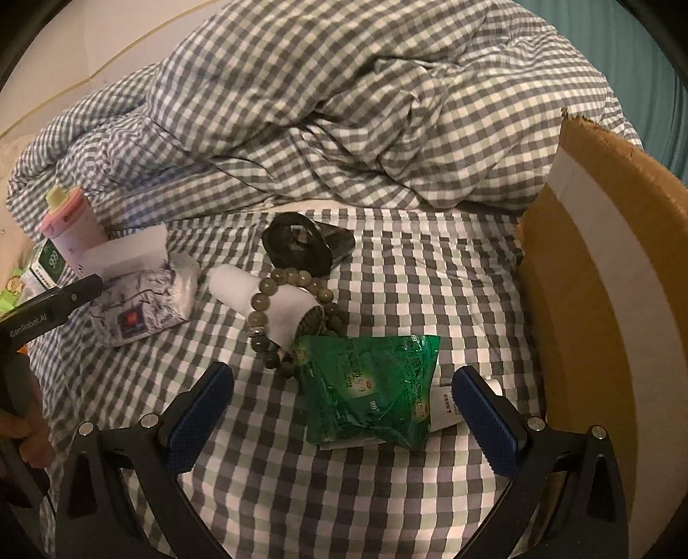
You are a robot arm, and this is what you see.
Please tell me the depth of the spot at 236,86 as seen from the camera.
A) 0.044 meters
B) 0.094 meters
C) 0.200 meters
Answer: C)
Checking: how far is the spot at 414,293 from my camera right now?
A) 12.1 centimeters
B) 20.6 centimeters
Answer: B)
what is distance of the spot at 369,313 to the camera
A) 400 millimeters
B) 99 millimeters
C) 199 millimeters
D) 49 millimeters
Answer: C)
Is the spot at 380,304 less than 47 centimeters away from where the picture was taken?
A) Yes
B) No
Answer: A)
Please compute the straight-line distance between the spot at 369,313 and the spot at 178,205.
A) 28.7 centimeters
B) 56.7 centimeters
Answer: A)
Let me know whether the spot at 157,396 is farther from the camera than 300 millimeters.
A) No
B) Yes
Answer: A)
